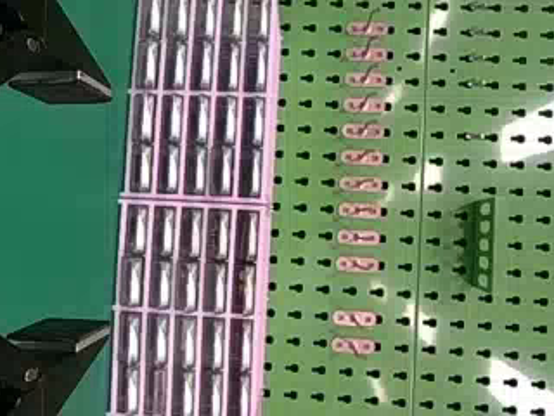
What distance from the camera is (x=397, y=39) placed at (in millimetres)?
711

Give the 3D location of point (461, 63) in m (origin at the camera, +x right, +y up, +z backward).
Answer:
(0.348, 0.273, -0.702)

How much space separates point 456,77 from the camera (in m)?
0.70

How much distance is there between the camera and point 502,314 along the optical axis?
674 millimetres

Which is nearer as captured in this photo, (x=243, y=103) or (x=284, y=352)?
(x=243, y=103)

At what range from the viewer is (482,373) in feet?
2.20

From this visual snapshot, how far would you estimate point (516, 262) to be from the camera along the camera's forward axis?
67.8cm

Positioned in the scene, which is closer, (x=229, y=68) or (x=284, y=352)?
(x=229, y=68)

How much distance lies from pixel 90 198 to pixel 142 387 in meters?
0.29

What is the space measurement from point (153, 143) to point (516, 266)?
2.196ft

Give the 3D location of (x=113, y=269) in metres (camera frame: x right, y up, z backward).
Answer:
(-0.248, -0.093, -0.565)

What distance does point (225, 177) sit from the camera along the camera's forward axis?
551 mm

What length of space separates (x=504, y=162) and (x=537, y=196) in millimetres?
87

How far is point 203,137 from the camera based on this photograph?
1.848 ft

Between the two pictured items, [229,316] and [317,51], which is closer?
[229,316]

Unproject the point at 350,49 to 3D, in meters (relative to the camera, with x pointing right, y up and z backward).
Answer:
(0.141, 0.303, -0.715)

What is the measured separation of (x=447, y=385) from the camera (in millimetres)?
673

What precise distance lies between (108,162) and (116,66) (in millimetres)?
138

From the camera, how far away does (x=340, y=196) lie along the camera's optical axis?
703 mm

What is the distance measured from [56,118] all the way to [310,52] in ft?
1.59

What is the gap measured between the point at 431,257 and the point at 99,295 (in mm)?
564
